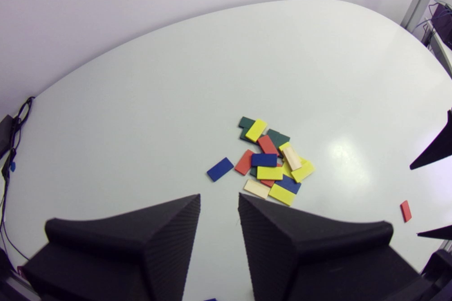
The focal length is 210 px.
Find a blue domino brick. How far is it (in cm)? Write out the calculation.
Position in the image: (223, 166)
Opposite edges: (210, 177), (230, 161)
Size in the image = √((230 - 210)² + (177 - 161)²) = 26 px
True size ≈ 4.3 cm
Distance from the camera = focal length × true size / size in the image = 210 × 4.3 / 26 = 34.7 cm
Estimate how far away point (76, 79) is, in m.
0.488
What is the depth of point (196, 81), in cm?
42.2
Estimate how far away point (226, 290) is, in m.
0.263
